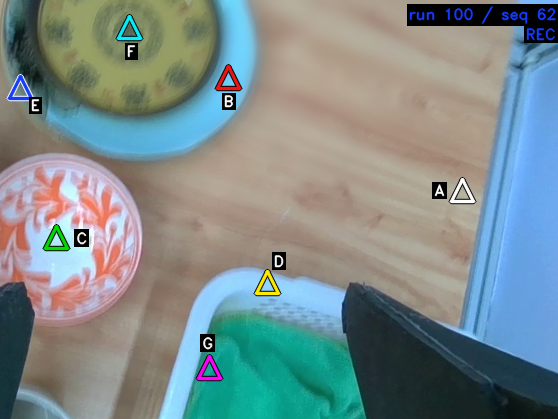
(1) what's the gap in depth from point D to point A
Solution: 206 mm.
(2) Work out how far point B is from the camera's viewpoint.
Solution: 442 mm.
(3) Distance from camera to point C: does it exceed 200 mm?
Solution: Yes.
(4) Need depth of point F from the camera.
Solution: 428 mm.
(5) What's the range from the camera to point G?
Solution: 368 mm.
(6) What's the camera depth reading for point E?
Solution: 380 mm.
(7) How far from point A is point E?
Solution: 409 mm.
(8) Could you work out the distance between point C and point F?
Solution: 177 mm.
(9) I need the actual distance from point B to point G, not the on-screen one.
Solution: 227 mm.
